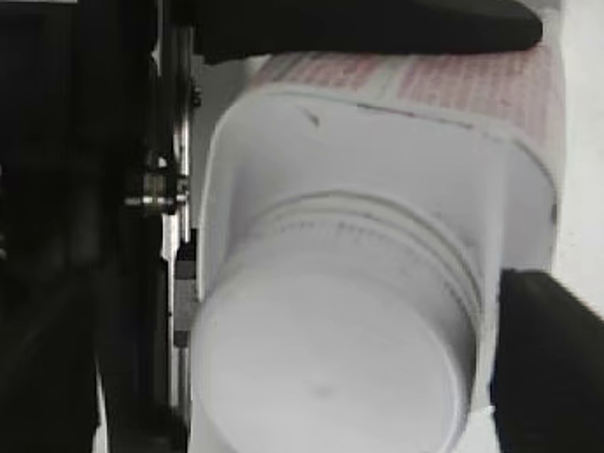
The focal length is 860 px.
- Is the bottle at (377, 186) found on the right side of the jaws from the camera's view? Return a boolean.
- true
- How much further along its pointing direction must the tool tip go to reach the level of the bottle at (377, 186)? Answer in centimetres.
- about 1.4 centimetres
